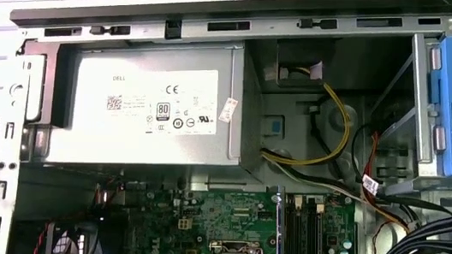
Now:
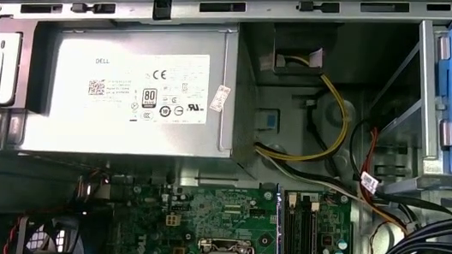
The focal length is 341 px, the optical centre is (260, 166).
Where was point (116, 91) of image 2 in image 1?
[133, 105]
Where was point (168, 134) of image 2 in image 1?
[181, 145]
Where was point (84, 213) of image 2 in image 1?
[101, 219]
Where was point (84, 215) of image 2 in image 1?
[101, 220]
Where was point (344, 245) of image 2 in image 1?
[349, 244]
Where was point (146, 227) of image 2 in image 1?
[160, 230]
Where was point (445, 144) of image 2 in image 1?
[438, 148]
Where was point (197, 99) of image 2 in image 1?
[207, 111]
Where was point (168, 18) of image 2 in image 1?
[178, 37]
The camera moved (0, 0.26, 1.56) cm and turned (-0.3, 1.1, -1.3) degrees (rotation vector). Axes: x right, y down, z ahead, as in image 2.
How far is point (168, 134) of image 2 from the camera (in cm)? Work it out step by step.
Match in image 1: (181, 145)
Lens distortion: small
Corrected for the turn = (181, 145) rotated by (0.3, -1.1, 1.3) degrees = (175, 141)
Parallax in x = 175 - 168 = 7 px, too small to triangulate
Estimated depth: about 19.8 cm
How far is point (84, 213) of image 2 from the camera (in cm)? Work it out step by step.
Match in image 1: (101, 219)
Lens distortion: small
Corrected for the turn = (101, 219) rotated by (0.3, -1.1, 1.3) degrees = (92, 214)
Parallax in x = 92 - 84 = 8 px, too small to triangulate
Estimated depth: about 26.0 cm
